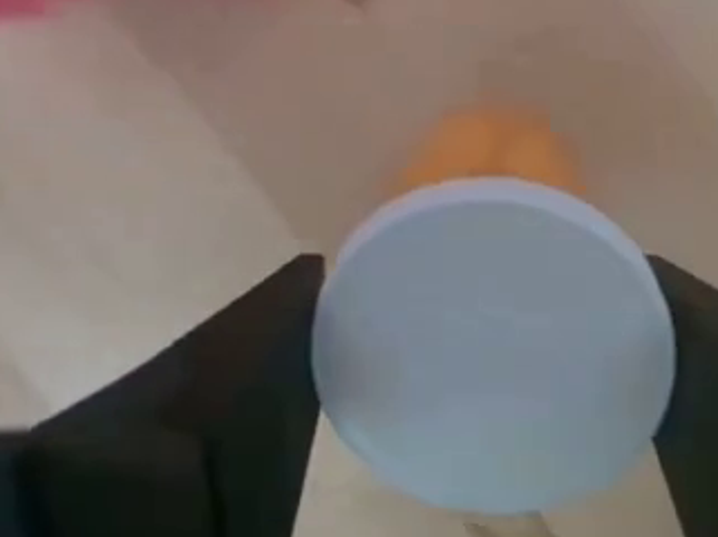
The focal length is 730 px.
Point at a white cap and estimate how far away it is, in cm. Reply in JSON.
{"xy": [493, 343], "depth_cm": 8.9}
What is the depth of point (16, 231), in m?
0.197
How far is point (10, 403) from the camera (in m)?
0.212
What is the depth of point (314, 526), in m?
0.203
